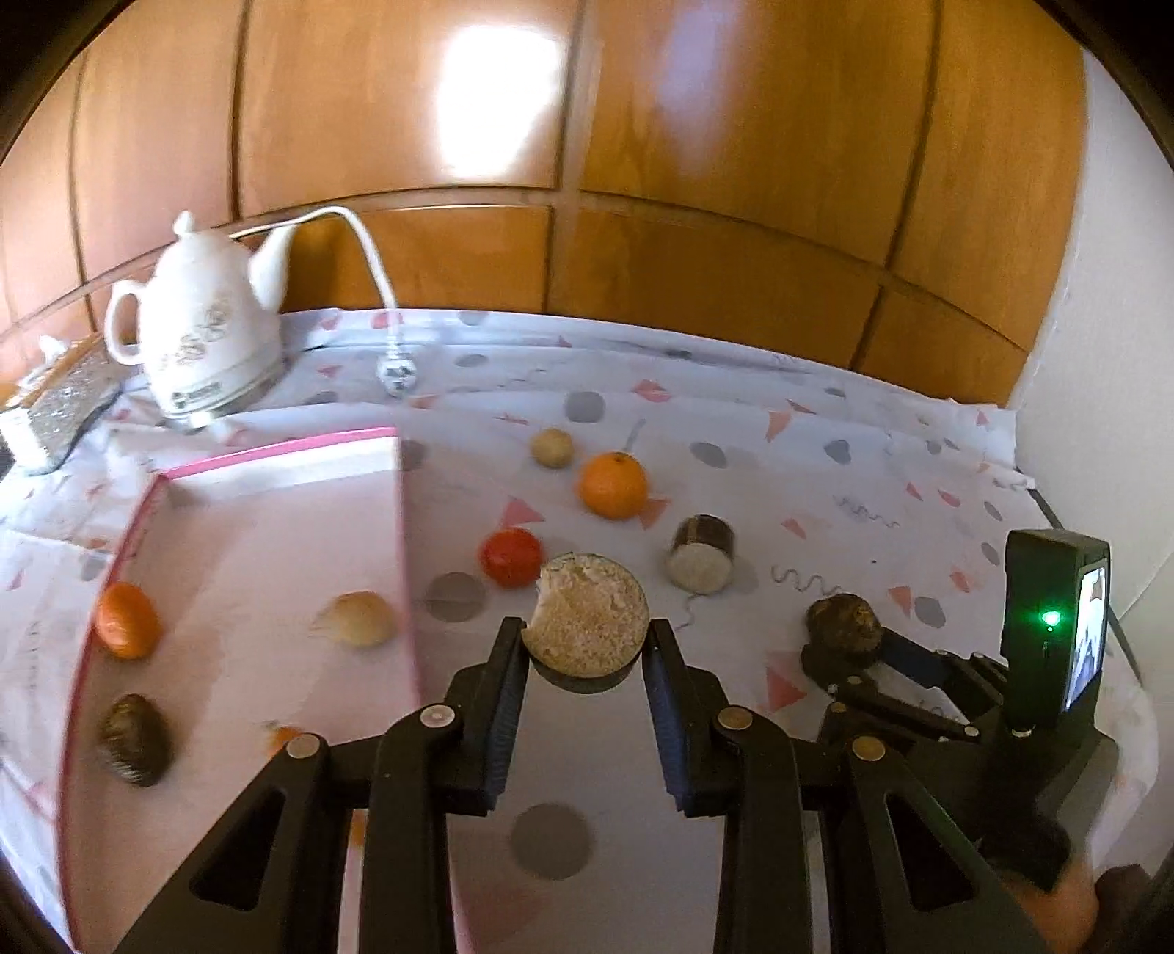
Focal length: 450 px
Q1. Would the orange located at <613, 481> make it through a 0.06 m-wide passage? Return a boolean.
A1. true

Q2. Determine the physical width of the red tomato. Tell me briefly.
A2. Roughly 0.030 m.

Q3. Quick one: depth of the orange located at <613, 481>? Tell me briefly.
A3. Looks like 0.252 m.

Q4. Is the red tomato or is the small tan fruit located at <552, 445> the farther one from the camera? Tell me briefly.
A4. My answer is the small tan fruit.

